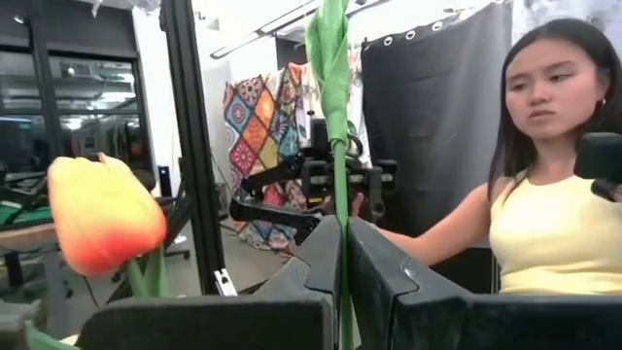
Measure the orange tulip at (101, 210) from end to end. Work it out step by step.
Real size ≈ 4.4 cm
Edges: (75, 158), (127, 261)
Size in pixels = sqrt((127 - 75)^2 + (261 - 158)^2) = 115 px
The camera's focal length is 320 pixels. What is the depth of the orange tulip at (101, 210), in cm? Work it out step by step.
Distance from the camera = focal length * real size / size in pixels = 320 * 4.4 / 115 = 12.2 cm
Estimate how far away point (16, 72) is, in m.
3.192
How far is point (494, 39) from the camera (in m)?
1.690
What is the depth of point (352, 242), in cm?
8.9
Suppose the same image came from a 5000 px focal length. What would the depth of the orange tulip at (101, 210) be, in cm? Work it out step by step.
Distance from the camera = focal length * real size / size in pixels = 5000 * 4.4 / 115 = 191.3 cm
